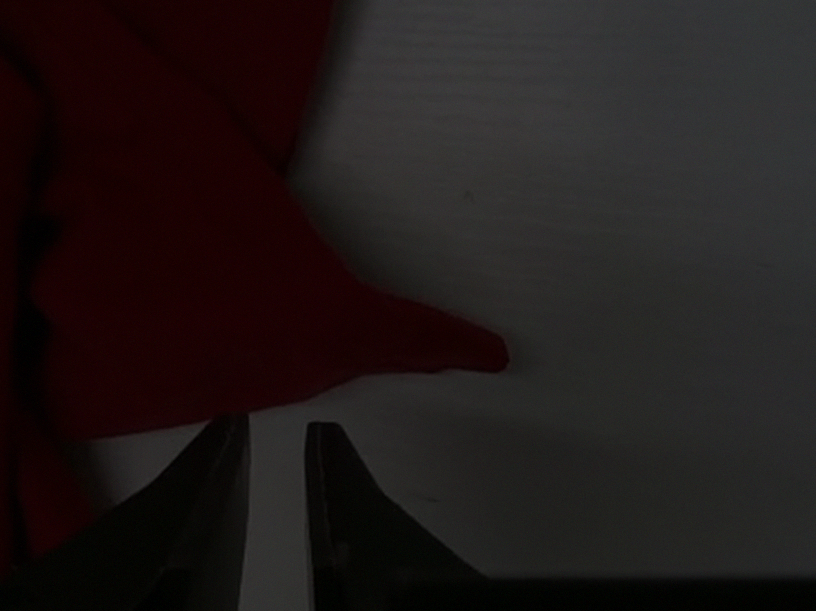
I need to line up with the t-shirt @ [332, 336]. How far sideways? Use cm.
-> 1.1 cm to the right
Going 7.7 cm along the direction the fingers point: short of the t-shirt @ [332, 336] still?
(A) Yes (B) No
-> (B)
